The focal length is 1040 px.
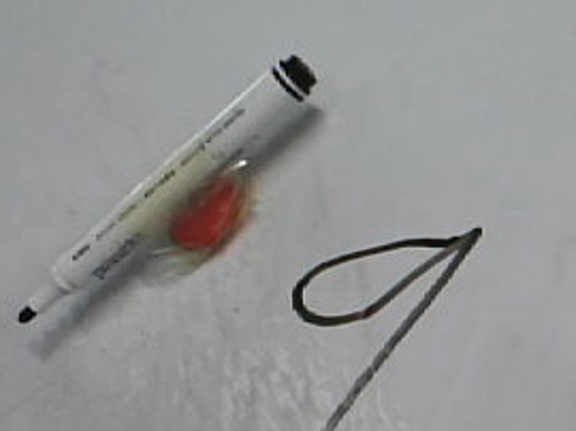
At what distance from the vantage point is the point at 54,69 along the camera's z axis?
47.6 centimetres

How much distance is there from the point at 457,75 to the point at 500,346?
0.326ft

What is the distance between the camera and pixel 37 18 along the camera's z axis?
1.632ft

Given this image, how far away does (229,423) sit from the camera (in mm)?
352

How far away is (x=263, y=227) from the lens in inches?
14.85

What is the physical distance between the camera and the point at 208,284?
15.00 inches

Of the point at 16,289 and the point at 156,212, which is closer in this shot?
the point at 156,212

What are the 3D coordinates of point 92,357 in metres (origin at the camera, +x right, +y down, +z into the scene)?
(-0.071, 0.052, 0.398)

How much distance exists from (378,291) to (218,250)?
0.235ft

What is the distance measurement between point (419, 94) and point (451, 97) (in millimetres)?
13

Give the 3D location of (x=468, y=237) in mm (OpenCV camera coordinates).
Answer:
(57, 7, 327)

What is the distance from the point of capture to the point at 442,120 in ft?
1.15

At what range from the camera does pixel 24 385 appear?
0.41 m

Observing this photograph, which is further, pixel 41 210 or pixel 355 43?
pixel 41 210

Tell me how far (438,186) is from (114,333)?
13.6 centimetres

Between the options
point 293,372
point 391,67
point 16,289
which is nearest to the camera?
point 293,372

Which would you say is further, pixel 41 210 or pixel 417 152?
pixel 41 210

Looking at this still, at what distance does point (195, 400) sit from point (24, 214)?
130 mm

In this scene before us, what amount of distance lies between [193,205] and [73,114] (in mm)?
105

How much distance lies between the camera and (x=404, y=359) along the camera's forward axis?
0.32m

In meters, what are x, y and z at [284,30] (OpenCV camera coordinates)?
(-0.001, -0.071, 0.409)

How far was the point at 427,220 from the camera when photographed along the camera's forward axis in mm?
338

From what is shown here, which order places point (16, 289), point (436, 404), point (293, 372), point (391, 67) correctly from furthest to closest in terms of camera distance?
1. point (16, 289)
2. point (391, 67)
3. point (293, 372)
4. point (436, 404)
